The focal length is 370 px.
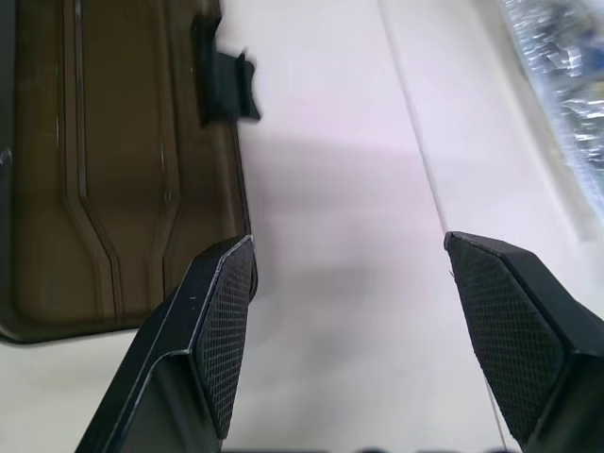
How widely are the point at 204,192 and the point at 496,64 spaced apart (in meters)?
0.314

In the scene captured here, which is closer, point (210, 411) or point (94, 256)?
point (210, 411)

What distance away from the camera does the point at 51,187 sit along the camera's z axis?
0.398 feet

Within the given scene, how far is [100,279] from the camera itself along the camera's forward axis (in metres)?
0.118

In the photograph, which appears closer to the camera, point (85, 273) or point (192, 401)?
point (192, 401)

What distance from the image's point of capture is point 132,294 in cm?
12.1

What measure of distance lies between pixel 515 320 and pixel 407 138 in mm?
193

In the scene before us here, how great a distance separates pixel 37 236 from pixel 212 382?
3.40 inches

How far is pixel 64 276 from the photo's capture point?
0.113m

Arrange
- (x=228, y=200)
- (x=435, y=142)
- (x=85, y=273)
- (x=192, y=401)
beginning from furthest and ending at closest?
(x=435, y=142)
(x=228, y=200)
(x=85, y=273)
(x=192, y=401)

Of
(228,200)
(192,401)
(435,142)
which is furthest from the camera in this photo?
(435,142)

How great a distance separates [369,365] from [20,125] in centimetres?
15.9

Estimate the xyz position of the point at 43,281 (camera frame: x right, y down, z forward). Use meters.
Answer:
(-0.076, 0.017, 0.110)

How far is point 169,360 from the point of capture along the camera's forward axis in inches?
2.25

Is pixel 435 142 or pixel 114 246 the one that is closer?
pixel 114 246

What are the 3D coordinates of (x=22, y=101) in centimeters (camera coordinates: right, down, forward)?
(-9.4, -4.2, 12.4)

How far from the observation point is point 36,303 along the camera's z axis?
0.107 metres

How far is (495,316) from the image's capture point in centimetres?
7.5

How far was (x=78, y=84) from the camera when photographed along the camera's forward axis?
135mm

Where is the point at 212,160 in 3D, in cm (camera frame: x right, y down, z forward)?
(-3.6, -2.7, 15.6)

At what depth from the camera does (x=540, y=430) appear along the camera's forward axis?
64 mm

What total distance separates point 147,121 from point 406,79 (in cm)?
19.3

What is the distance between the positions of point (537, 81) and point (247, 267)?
0.352 meters
